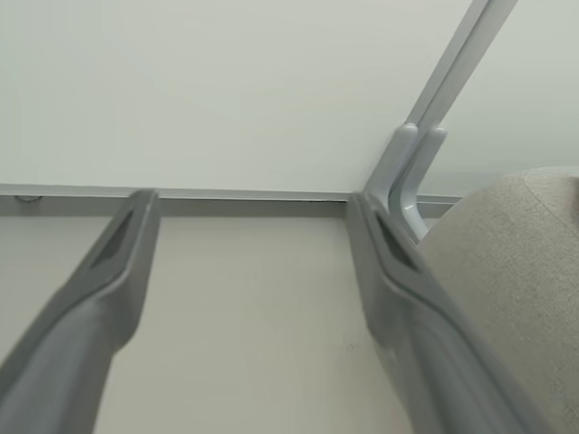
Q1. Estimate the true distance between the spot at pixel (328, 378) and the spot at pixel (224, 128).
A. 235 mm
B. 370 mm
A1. B

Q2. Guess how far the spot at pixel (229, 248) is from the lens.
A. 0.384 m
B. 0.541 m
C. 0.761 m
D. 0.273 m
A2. C

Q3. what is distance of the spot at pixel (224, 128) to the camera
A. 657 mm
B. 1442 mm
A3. A

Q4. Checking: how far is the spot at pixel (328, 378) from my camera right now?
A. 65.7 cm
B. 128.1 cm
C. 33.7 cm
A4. A

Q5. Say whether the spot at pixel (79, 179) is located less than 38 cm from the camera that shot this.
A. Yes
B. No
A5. B

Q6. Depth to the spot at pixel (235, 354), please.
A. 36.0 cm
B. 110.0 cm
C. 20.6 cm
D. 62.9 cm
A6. D

